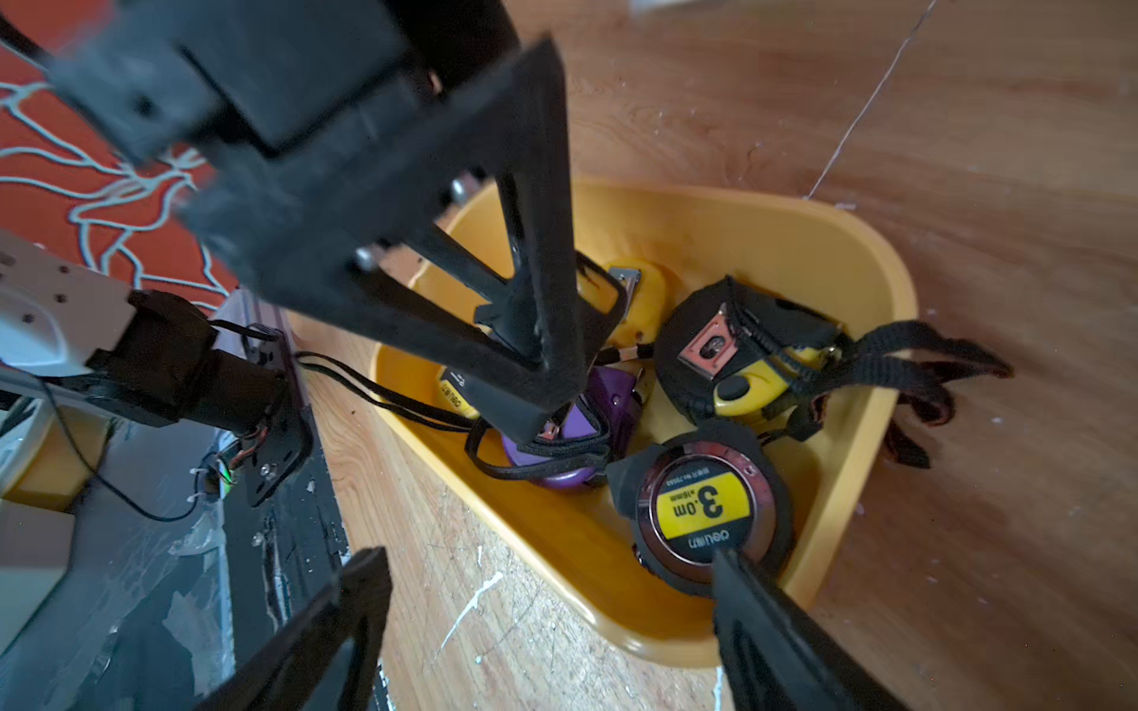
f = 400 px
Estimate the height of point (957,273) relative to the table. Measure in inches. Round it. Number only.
0

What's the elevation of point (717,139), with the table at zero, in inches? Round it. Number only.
0

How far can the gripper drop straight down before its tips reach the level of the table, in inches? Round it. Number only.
4

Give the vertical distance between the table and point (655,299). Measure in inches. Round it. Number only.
1

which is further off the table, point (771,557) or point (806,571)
point (806,571)

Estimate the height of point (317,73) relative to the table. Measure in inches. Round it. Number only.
8

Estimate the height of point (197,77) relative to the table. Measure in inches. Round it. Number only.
8

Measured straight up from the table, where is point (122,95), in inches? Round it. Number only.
8

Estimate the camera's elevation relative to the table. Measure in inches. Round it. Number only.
8

